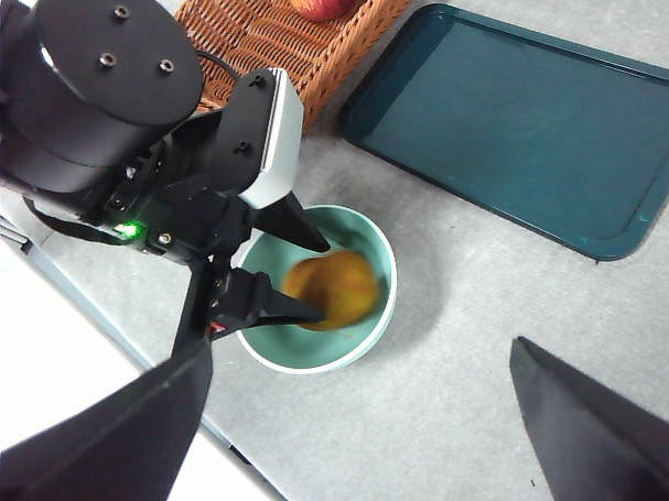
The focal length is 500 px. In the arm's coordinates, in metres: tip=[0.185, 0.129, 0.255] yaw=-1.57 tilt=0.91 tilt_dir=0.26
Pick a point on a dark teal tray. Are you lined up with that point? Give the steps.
Dark teal tray: pixel (569, 138)
Where the gripper would land, going straight down: (472, 447)
Gap right in the picture ≈ 0.094 m
Gap up in the picture ≈ 0.217 m
Picture right, in the arm's axes = (cos(yaw), sin(yaw)) = (cos(-1.57), sin(-1.57)) = (0.001, -1.000)
Picture up, in the arm's axes = (-sin(yaw), cos(yaw)) = (1.000, 0.001)
Move = gap right * picture right + gap up * picture up = 0.094 * (0.001, -1.000) + 0.217 * (1.000, 0.001) = (0.217, -0.094) m
Goal = tip + move = (0.185, 0.129) + (0.217, -0.094) = (0.402, 0.035) m
Length of the move = sqrt(0.217^2 + (-0.094)^2) = 0.236 m
Lined up (within 0.02 m)? 0.236 >= 0.02, so no
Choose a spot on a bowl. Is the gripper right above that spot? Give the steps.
Bowl: pixel (290, 349)
Where the gripper would land, going straight down: (472, 447)
Gap right in the picture ≈ -0.117 m
Gap up in the picture ≈ 0.062 m
Picture right, in the arm's axes = (cos(yaw), sin(yaw)) = (cos(-1.57), sin(-1.57)) = (0.001, -1.000)
Picture up, in the arm's axes = (-sin(yaw), cos(yaw)) = (1.000, 0.001)
Move = gap right * picture right + gap up * picture up = -0.117 * (0.001, -1.000) + 0.062 * (1.000, 0.001) = (0.062, 0.117) m
Goal = tip + move = (0.185, 0.129) + (0.062, 0.117) = (0.247, 0.246) m
Length of the move = sqrt(0.062^2 + 0.117^2) = 0.132 m
Lined up (within 0.02 m)? 0.132 >= 0.02, so no
